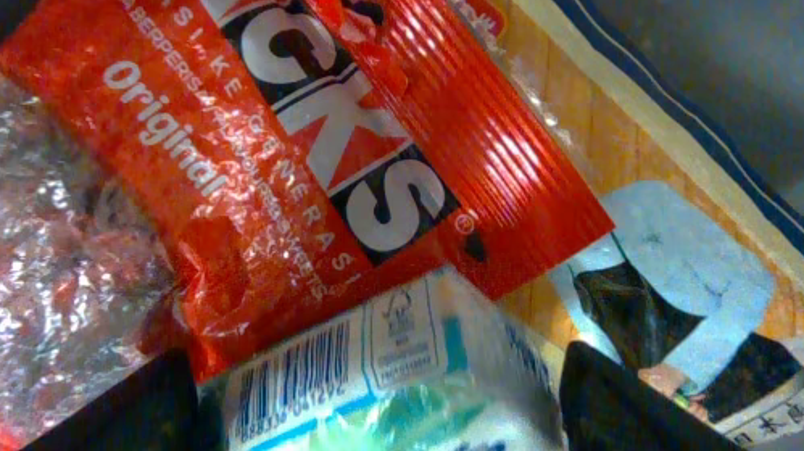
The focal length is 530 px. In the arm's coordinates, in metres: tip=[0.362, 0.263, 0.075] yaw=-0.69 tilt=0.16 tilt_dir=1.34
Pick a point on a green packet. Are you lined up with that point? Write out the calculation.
Green packet: at (406, 390)
Where the gripper would land: (375, 372)
Offset right in the picture ≈ 0.005 m
Offset up in the picture ≈ 0.012 m (as if seen from straight overhead; perspective puts the point's pixel below the landing spot)
Picture right, in the arm's axes = (cos(yaw), sin(yaw)) = (cos(-0.69), sin(-0.69)) = (0.771, -0.637)
Picture up, in the arm's axes = (-sin(yaw), cos(yaw)) = (0.637, 0.771)
Move = offset right · picture right + offset up · picture up = 0.005 · (0.771, -0.637) + 0.012 · (0.637, 0.771) = (0.011, 0.006) m
Goal = tip + move = (0.362, 0.263) + (0.011, 0.006) = (0.373, 0.269) m
Distance to move = √(0.011² + 0.006²) = 0.013 m
Lined up (within 0.02 m)? 0.013 < 0.02, so yes
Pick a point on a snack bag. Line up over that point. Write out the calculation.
Snack bag: at (242, 139)
Where the gripper would land: (375, 372)
Offset right in the picture ≈ -0.027 m
Offset up in the picture ≈ 0.039 m
Picture right, in the arm's axes = (cos(yaw), sin(yaw)) = (cos(-0.69), sin(-0.69)) = (0.771, -0.637)
Picture up, in the arm's axes = (-sin(yaw), cos(yaw)) = (0.637, 0.771)
Move = offset right · picture right + offset up · picture up = -0.027 · (0.771, -0.637) + 0.039 · (0.637, 0.771) = (0.004, 0.047) m
Goal = tip + move = (0.362, 0.263) + (0.004, 0.047) = (0.366, 0.310) m
Distance to move = √(0.004² + 0.047²) = 0.047 m
Lined up before moving (within 0.02 m)? 0.047 ≥ 0.02, so no
